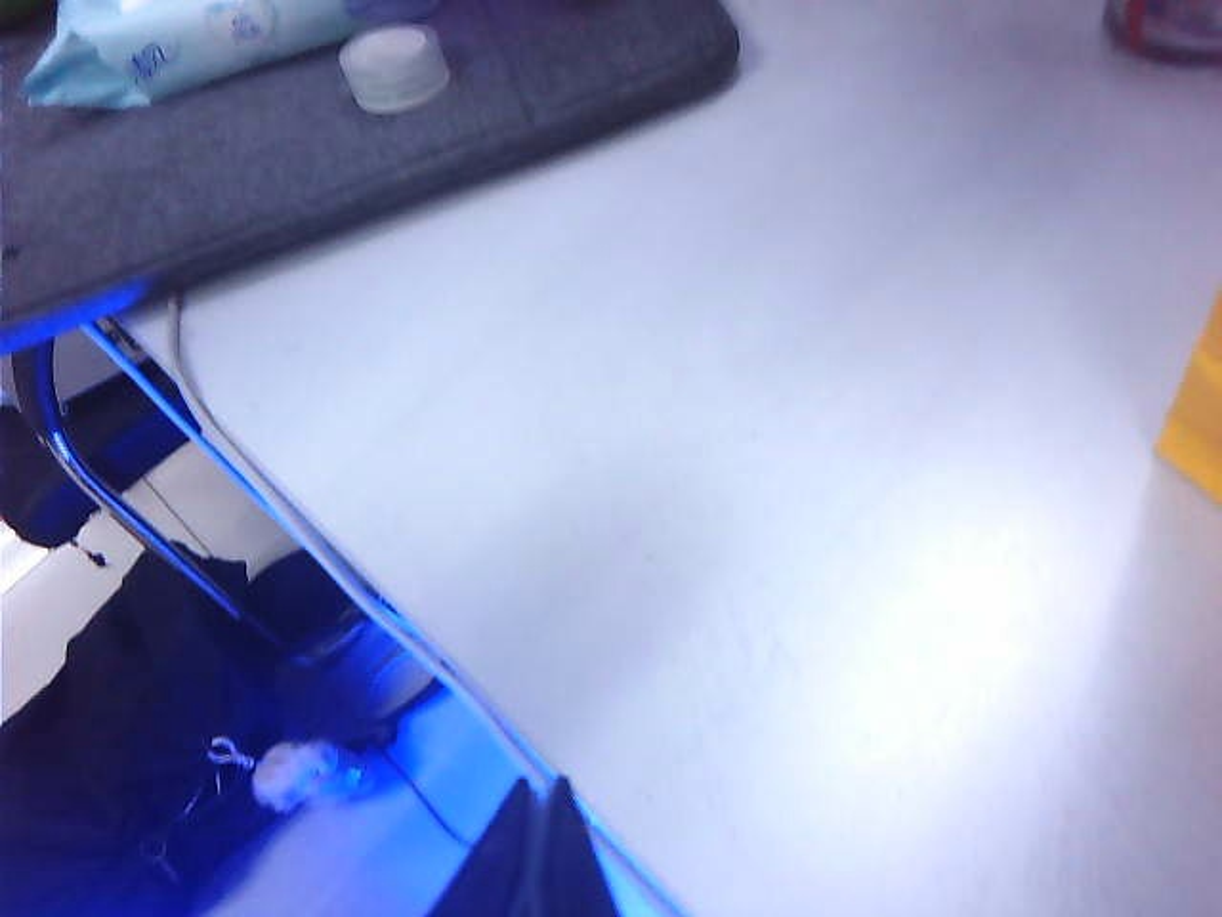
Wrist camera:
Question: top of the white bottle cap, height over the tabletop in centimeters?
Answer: 4.5

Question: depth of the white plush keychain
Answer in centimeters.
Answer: 92.8

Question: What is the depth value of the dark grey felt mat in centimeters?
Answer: 40.4

